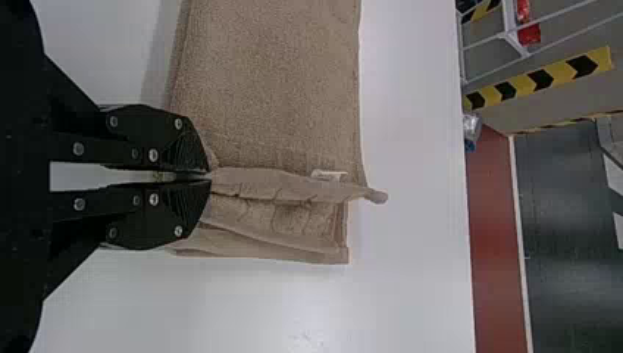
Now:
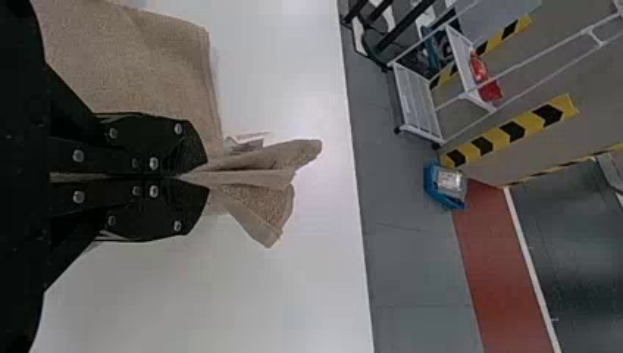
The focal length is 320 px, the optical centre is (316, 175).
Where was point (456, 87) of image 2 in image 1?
[494, 25]
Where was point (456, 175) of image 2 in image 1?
[472, 118]
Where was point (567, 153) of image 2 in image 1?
[584, 109]
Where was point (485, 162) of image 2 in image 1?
[502, 108]
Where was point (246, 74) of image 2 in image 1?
out of view
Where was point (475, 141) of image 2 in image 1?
[499, 86]
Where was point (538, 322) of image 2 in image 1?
[514, 259]
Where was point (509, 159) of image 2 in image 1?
[527, 108]
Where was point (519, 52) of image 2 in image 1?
out of view
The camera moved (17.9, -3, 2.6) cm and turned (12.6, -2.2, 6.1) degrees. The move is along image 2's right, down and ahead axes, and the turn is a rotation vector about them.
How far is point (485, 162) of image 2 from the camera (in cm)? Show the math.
Same point in image 1: (502, 108)
Lens distortion: small
Corrected for the turn = (502, 108) rotated by (-12.6, 2.2, -6.1) degrees = (509, 159)
Shift in x = 509 - 485 = 24 px
Pixels from centre = 509 - 316 = 193 px
Depth = (focal length * move right - pixels from centre * move ahead) / shift = (320 * 17.9 - 193 * 2.6) / 24 = (5728 - 501.8) / 24 = 5226.2 / 24 = 217.8 cm
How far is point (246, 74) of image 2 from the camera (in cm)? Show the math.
Same point in image 1: out of view, so can't triangulate
Estimated depth: about 43.9 cm
